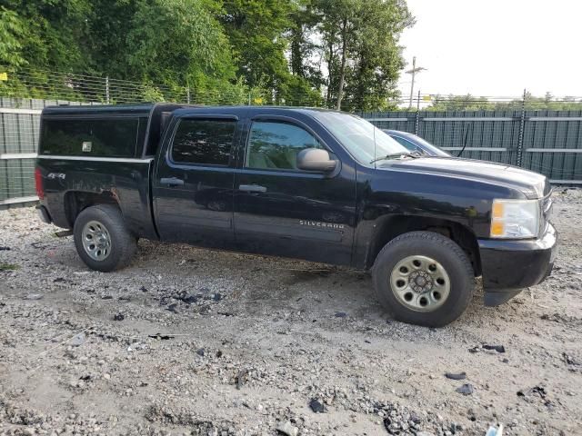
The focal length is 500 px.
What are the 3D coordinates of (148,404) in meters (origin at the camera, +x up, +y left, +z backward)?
(-1.17, 0.89, -3.12)

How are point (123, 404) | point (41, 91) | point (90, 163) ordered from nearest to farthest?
point (123, 404)
point (90, 163)
point (41, 91)

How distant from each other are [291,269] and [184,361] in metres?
2.51

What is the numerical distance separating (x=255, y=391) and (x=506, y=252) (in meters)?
2.21

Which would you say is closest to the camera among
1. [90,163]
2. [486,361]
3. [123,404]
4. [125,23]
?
[123,404]

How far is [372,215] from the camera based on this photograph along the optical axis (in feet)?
14.4

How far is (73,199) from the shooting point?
6.23 metres

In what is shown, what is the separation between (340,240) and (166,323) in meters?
1.74

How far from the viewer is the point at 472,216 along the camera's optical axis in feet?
13.1

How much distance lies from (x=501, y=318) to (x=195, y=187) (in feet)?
10.6

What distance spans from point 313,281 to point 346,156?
5.68ft

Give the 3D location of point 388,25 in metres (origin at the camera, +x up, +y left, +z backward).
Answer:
(12.05, -6.13, -31.14)

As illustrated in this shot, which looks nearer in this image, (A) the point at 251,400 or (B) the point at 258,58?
(A) the point at 251,400

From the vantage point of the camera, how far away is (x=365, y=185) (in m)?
4.39

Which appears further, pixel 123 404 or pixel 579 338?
pixel 579 338

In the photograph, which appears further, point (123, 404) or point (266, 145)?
point (266, 145)

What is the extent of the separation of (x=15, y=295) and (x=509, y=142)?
15.9 m

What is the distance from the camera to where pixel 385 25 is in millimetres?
30938

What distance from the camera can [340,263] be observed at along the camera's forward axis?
4645mm

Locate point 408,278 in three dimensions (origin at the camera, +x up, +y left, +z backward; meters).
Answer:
(-0.52, -1.01, -4.27)

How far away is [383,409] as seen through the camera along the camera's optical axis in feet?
10.1

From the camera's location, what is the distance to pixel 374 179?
4.37 metres

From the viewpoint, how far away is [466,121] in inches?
681
